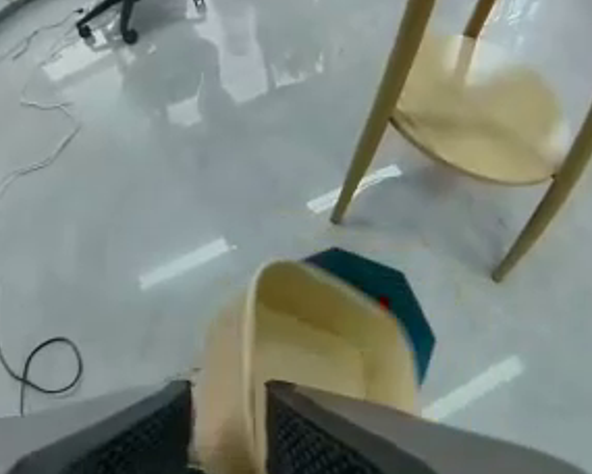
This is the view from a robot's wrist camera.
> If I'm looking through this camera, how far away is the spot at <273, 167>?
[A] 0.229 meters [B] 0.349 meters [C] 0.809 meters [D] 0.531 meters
[C]
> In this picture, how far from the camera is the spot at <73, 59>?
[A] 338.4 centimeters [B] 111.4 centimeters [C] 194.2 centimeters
[B]
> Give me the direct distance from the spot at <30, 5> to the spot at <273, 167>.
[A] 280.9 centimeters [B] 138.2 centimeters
[A]
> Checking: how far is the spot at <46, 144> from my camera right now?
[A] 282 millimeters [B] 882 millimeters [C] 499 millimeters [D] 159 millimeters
[B]
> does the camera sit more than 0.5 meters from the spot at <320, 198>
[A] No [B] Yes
[B]
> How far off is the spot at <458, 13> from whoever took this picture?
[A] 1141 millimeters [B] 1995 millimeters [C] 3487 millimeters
[A]
